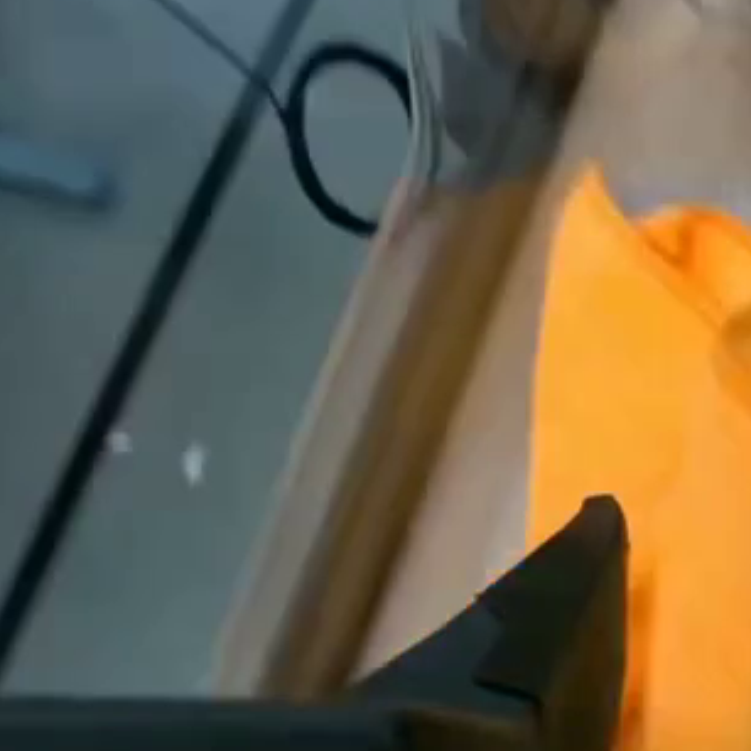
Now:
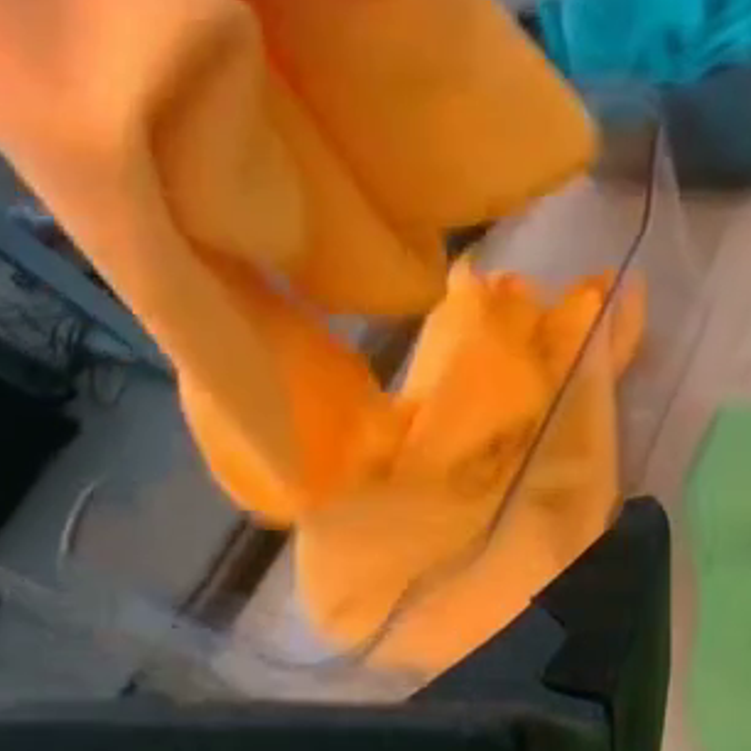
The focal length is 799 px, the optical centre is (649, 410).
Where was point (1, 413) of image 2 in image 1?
out of view
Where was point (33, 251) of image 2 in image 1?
out of view
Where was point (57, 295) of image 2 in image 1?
out of view
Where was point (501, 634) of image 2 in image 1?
on the gripper
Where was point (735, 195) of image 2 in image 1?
out of view
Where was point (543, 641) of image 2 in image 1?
on the gripper
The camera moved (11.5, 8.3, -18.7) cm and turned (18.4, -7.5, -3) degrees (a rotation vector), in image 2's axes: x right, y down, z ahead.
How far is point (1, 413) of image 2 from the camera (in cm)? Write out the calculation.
Same point in image 1: out of view, so can't triangulate
Estimated depth ≈ 200.4 cm
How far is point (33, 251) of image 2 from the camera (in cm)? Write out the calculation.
Same point in image 1: out of view, so can't triangulate
Estimated depth ≈ 179.3 cm
